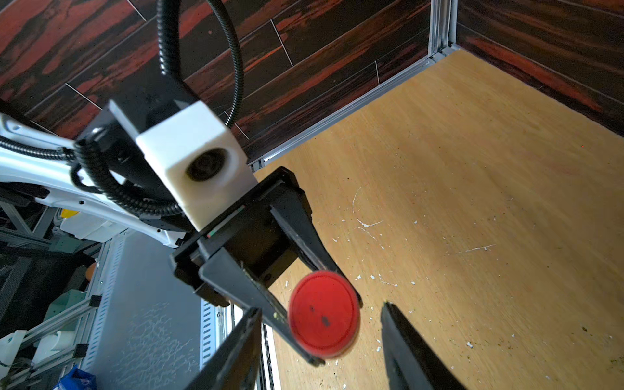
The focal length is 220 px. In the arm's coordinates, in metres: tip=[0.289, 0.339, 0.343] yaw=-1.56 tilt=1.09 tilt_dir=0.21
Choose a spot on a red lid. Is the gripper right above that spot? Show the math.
Red lid: at (323, 309)
Spot straight below the gripper: (320, 318)
Offset right in the picture ≈ 0.002 m
Offset up in the picture ≈ 0.004 m
Picture right, in the arm's axes = (cos(yaw), sin(yaw)) = (cos(-1.56), sin(-1.56)) = (0.011, -1.000)
Picture up, in the arm's axes = (-sin(yaw), cos(yaw)) = (1.000, 0.011)
Move = offset right × picture right + offset up × picture up = 0.002 × (0.011, -1.000) + 0.004 × (1.000, 0.011) = (0.004, -0.002) m
New position = tip + move = (0.289, 0.339) + (0.004, -0.002) = (0.293, 0.337) m
Distance to move = √(0.004² + (-0.002)²) = 0.004 m
Lined up (within 0.02 m)? 0.004 < 0.02, so yes
